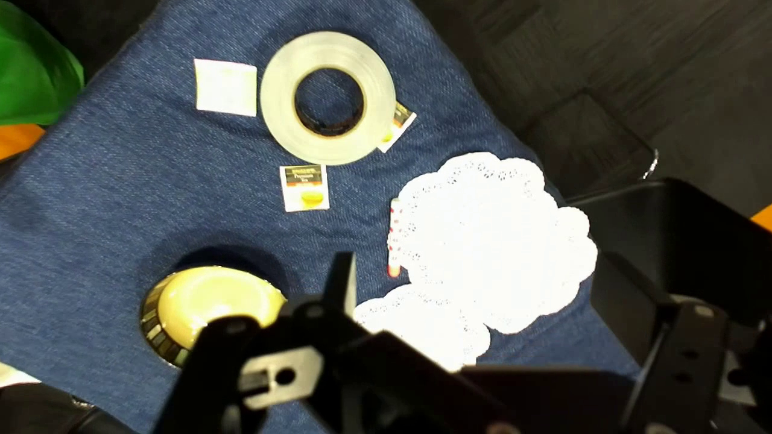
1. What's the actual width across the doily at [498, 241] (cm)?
24.6 centimeters
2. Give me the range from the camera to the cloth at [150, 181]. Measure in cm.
53.9 centimeters
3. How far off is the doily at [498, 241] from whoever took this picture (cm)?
67.2 centimeters
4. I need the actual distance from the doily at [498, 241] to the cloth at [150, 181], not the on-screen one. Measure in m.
0.482 meters
